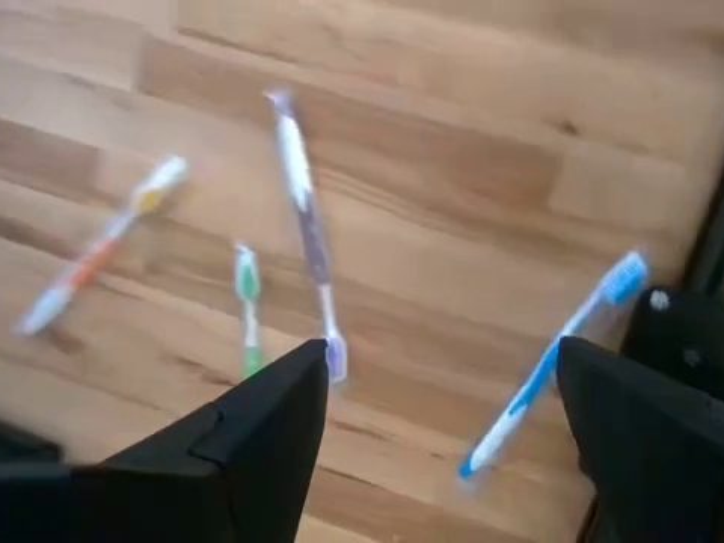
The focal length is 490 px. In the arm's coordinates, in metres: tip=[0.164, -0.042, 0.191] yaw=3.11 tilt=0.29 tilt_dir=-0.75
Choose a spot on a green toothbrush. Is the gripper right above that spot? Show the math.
Green toothbrush: at (246, 261)
Where the gripper would land: (495, 247)
Gap right in the picture: about -0.167 m
Gap up in the picture: about -0.012 m
Picture right, in the arm's axes = (cos(yaw), sin(yaw)) = (cos(3.11), sin(3.11)) = (-1.000, 0.032)
Picture up, in the arm's axes = (-sin(yaw), cos(yaw)) = (-0.032, -1.000)
Move = gap right * picture right + gap up * picture up = -0.167 * (-1.000, 0.032) + (-0.012) * (-0.032, -1.000) = (0.167, 0.007) m
Goal = tip + move = (0.164, -0.042) + (0.167, 0.007) = (0.331, -0.035) m
Length of the move = sqrt(0.167^2 + 0.007^2) = 0.167 m
Lined up (within 0.02 m)? 0.167 >= 0.02, so no
